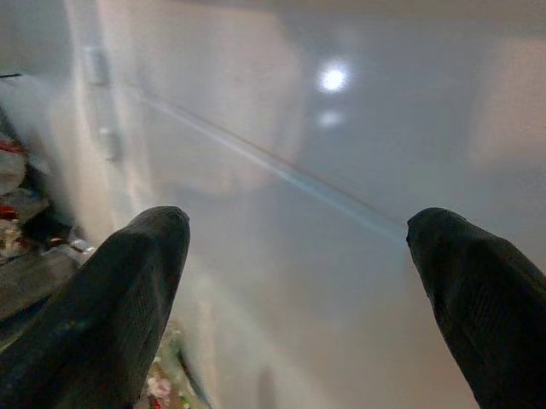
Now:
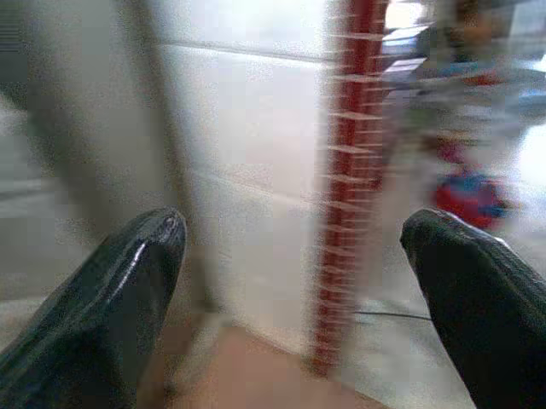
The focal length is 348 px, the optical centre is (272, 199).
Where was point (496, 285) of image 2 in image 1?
on the gripper
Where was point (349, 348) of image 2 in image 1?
out of view
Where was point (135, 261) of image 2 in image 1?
on the gripper
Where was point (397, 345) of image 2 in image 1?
out of view
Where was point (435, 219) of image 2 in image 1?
on the gripper
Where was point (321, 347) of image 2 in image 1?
out of view
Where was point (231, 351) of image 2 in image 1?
out of view
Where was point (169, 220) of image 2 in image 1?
on the gripper
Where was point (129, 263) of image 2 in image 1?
on the gripper
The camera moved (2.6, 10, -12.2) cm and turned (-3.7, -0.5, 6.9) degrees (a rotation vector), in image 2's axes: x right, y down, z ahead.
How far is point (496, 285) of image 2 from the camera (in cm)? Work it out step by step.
Same point in image 1: it moves with the camera, so can't triangulate
Depth by eye ≈ 6.6 cm
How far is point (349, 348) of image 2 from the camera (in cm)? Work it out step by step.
Same point in image 1: out of view, so can't triangulate
Depth by eye ≈ 87.0 cm
